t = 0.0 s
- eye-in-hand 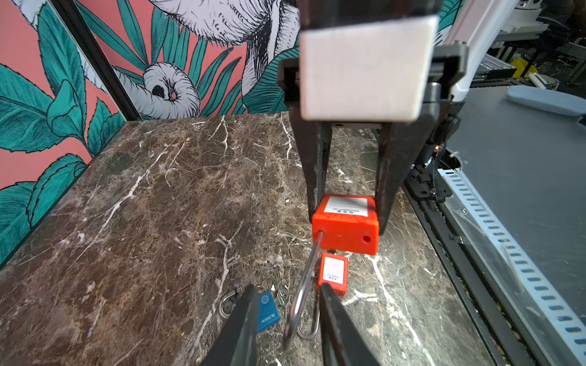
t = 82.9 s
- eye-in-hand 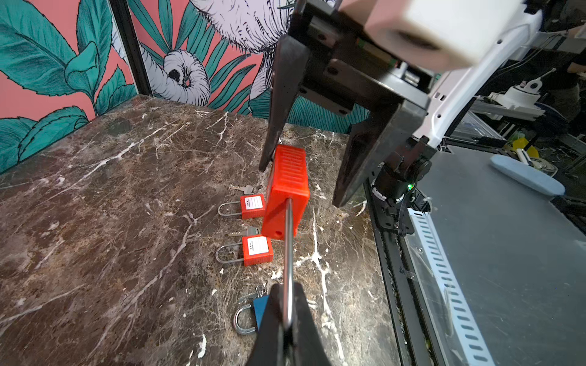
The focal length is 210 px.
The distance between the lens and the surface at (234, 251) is 33.6 centimetres.
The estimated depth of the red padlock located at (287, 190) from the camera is 10.4 centimetres.
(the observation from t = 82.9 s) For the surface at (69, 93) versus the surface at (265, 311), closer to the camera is the surface at (265, 311).
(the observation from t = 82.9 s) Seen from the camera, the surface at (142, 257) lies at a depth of 30.9 centimetres.
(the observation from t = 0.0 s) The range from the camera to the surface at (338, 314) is 7.2 centimetres.
